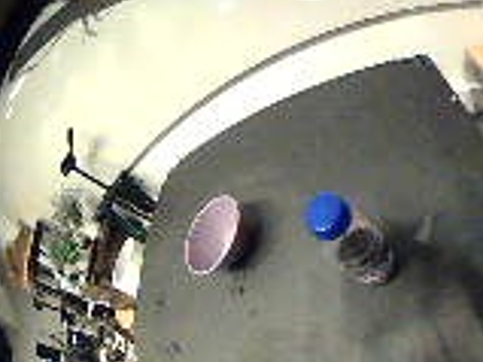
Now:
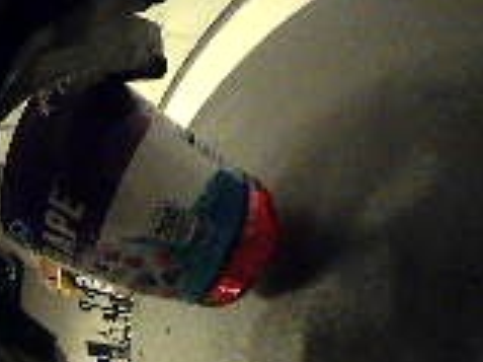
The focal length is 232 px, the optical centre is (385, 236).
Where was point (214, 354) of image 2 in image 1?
[316, 313]
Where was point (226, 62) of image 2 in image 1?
[237, 112]
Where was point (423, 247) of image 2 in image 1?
[397, 272]
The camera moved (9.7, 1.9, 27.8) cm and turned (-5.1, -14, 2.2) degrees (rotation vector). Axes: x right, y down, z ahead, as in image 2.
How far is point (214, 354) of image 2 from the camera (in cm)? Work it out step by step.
In image 1: (316, 313)
Lens distortion: too large to triangulate
Depth by eye ≈ 12.1 cm
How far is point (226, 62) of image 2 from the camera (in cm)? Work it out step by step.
In image 1: (237, 112)
Lens distortion: too large to triangulate
Depth by eye ≈ 50.7 cm
